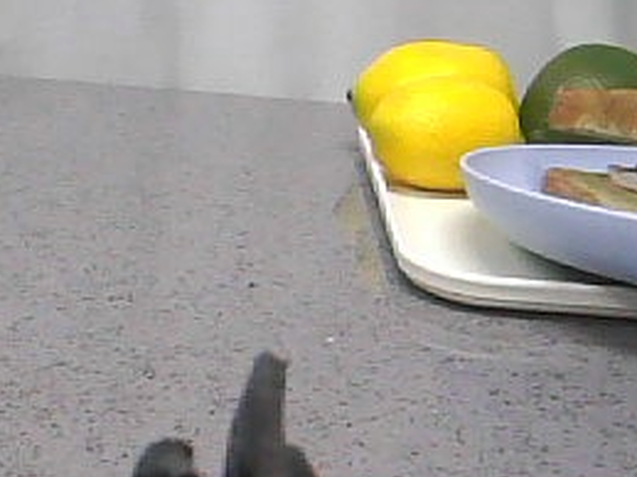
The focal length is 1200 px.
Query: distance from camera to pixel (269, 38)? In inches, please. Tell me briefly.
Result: From the viewpoint of this photo, pixel (269, 38) is 30.8 inches away.
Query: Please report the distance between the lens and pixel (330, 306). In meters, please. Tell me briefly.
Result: Looking through the camera, pixel (330, 306) is about 0.448 meters away.
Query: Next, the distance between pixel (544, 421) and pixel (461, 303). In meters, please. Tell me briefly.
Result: Measured point to point, pixel (544, 421) and pixel (461, 303) are 0.096 meters apart.
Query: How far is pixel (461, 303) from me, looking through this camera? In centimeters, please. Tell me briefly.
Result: Pixel (461, 303) is at a depth of 46.4 centimeters.
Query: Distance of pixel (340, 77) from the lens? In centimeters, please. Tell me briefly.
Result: Pixel (340, 77) lies at roughly 79.4 centimeters from the camera.
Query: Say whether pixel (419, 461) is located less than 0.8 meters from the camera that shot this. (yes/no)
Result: yes
